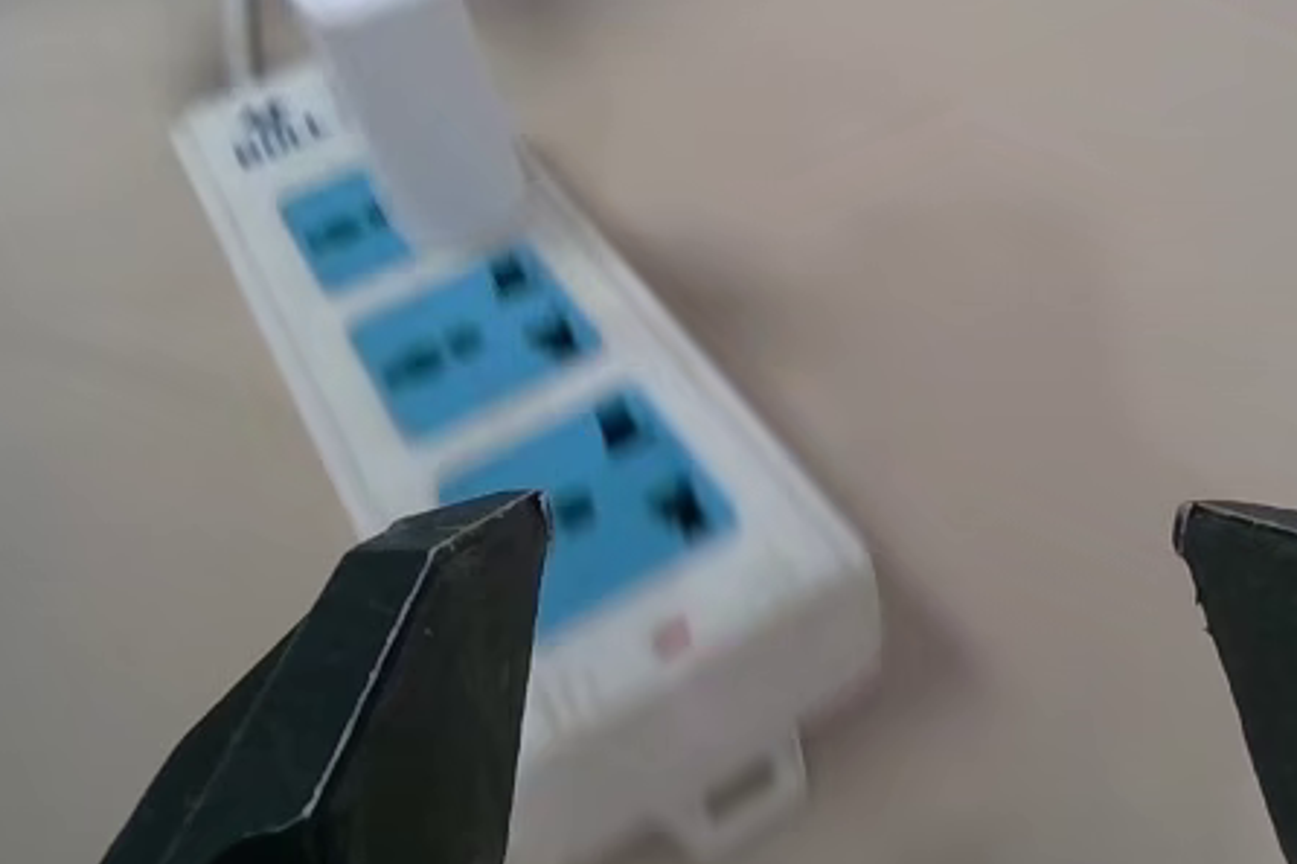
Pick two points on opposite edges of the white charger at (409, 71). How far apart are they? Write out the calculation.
True size ≈ 2.3 cm
Opposite edges: (345, 103), (475, 39)
Size in pixels = √((475 − 345)² + (103 − 39)²) = 145 px
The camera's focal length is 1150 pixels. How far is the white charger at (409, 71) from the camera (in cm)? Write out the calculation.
Distance = focal length × true size / size in pixels = 1150 × 2.3 / 145 = 18.2 cm
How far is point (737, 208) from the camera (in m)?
0.26
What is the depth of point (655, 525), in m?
0.16
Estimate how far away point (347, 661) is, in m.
0.07
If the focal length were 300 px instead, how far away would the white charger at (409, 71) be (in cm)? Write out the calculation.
Distance = focal length × true size / size in pixels = 300 × 2.3 / 145 = 4.8 cm
